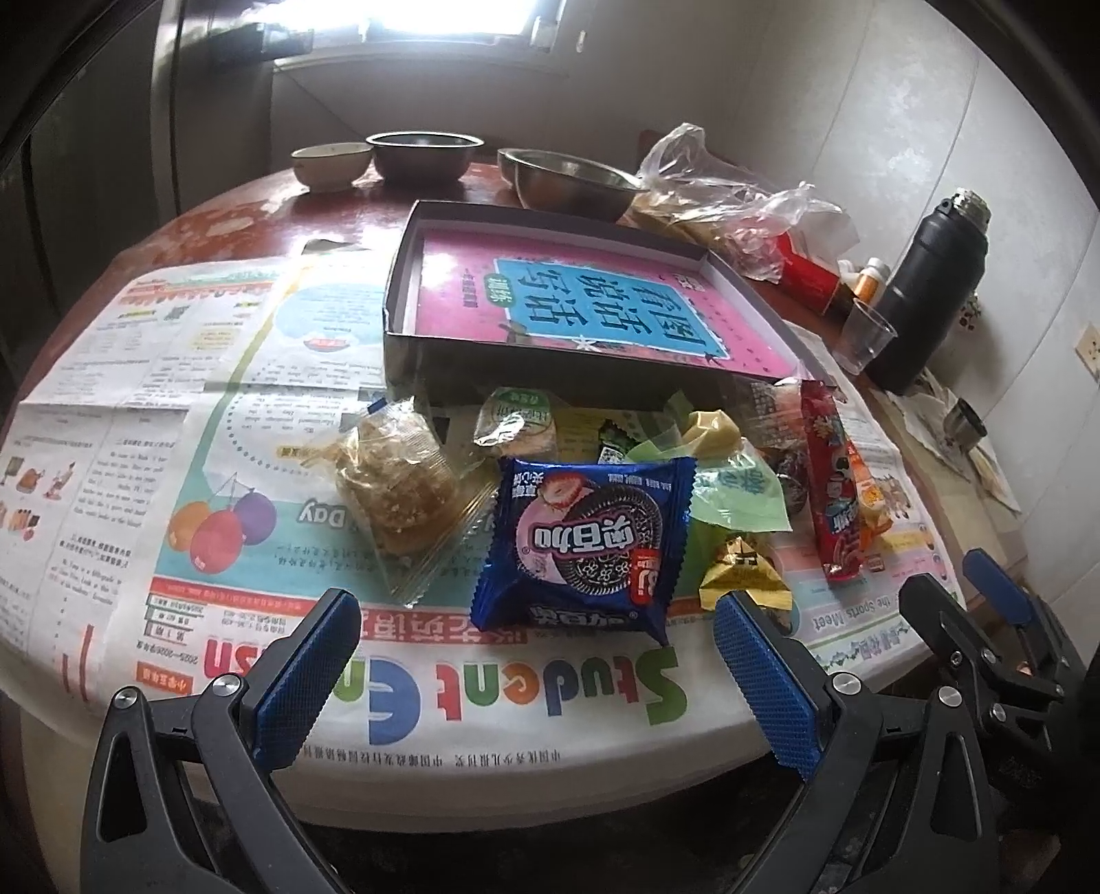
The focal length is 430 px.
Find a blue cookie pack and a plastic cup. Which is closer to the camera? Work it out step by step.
Blue cookie pack: at (586, 547), depth ≈ 14.0 cm
Plastic cup: at (865, 333), depth ≈ 34.8 cm
Compare the depths: 14.0 < 34.8
Answer: blue cookie pack
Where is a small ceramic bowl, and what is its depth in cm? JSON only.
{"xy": [330, 166], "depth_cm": 36.7}
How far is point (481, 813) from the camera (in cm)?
10.9
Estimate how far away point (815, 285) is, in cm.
45.8
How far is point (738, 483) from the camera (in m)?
0.176
